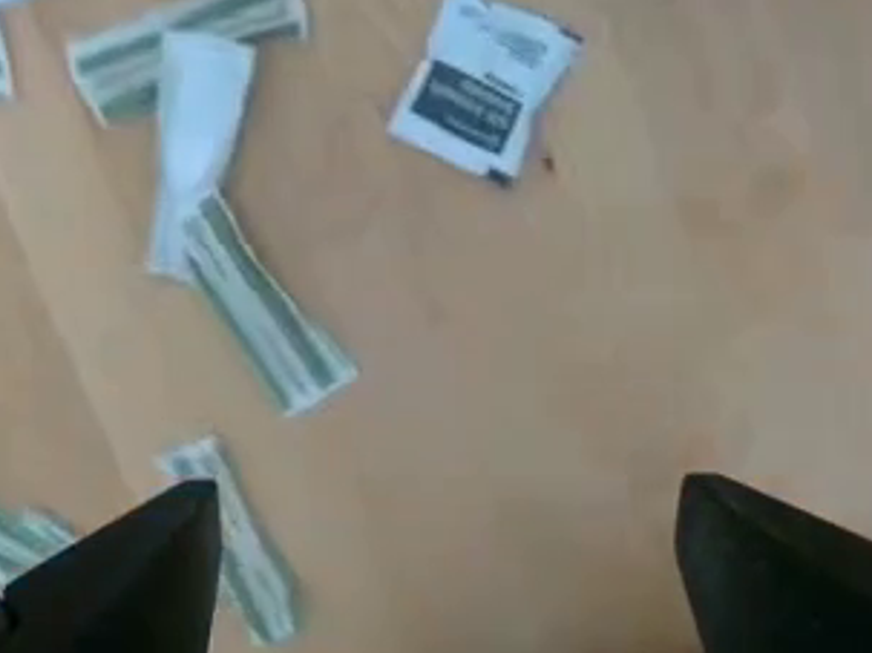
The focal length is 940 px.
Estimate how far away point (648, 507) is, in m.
0.33
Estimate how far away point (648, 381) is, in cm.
32.4
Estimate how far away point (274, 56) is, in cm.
32.9
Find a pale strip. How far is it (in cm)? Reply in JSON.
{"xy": [303, 363], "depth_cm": 35.0}
